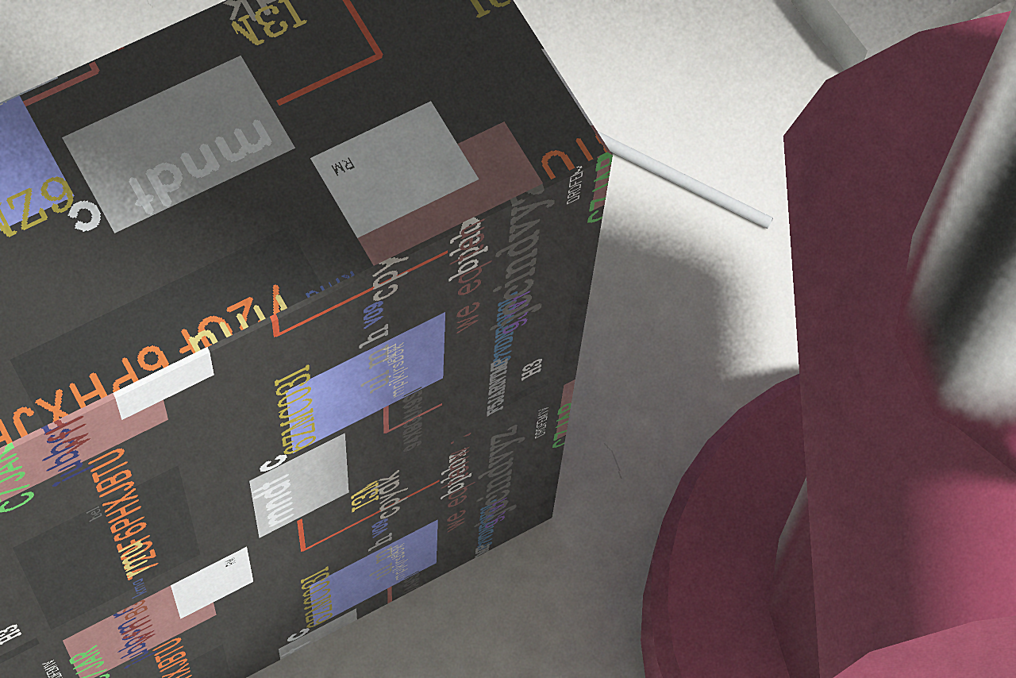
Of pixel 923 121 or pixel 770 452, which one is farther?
pixel 770 452

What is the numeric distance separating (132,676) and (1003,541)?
0.788 ft

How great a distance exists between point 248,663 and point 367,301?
190mm

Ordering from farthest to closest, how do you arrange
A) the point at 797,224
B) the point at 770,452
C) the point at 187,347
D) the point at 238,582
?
1. the point at 770,452
2. the point at 238,582
3. the point at 797,224
4. the point at 187,347

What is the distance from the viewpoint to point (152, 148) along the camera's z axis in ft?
1.497

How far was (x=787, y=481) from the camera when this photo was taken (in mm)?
623

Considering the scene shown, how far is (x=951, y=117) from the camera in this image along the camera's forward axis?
0.456m

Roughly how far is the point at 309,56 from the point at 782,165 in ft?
0.853

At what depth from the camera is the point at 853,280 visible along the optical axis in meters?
0.463

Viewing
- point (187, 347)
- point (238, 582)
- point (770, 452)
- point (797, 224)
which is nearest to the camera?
point (187, 347)

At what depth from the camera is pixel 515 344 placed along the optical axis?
522 millimetres

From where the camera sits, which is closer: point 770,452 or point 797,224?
point 797,224

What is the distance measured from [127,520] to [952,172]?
0.183 m

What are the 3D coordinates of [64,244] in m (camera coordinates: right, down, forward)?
(-0.081, -0.017, 0.448)

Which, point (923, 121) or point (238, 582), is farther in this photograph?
point (238, 582)

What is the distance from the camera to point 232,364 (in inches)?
17.79

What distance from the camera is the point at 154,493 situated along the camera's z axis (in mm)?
487

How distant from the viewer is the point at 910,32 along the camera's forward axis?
699 mm

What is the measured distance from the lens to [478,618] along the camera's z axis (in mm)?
642

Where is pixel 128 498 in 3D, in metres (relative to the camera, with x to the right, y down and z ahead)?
(-0.075, 0.031, 0.482)

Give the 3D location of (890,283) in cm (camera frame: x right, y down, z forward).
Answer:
(7.1, -1.0, 45.5)

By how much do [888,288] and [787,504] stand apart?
6.80 inches

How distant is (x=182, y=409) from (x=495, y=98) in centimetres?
8.3
